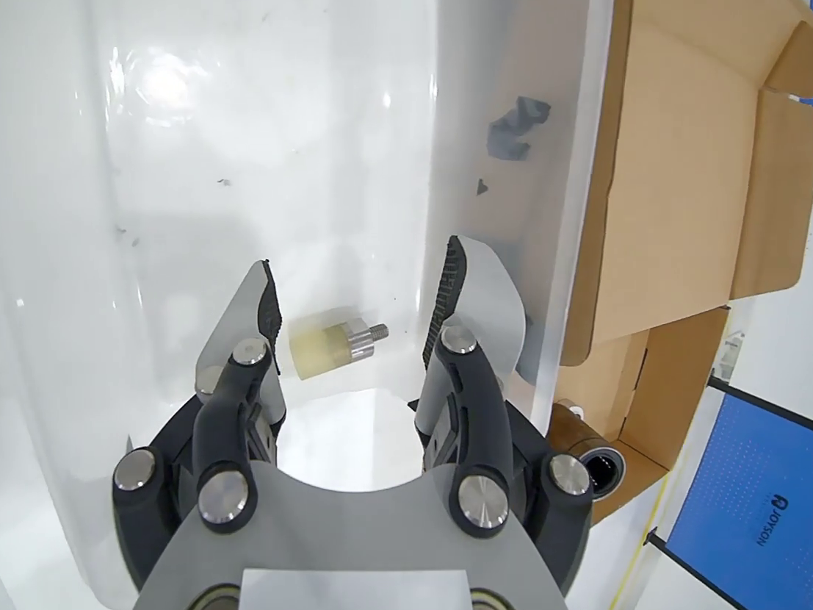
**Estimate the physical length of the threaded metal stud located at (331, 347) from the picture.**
It's 57mm long.

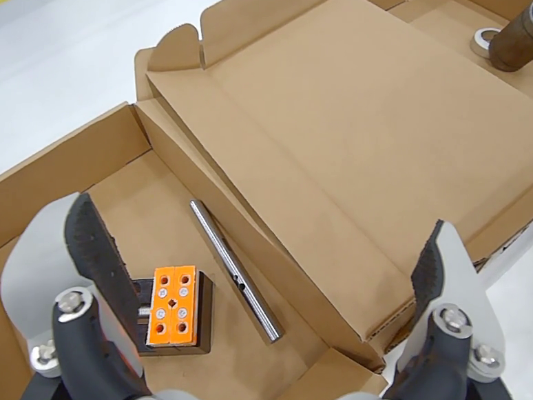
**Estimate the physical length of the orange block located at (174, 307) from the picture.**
It's 56mm long.

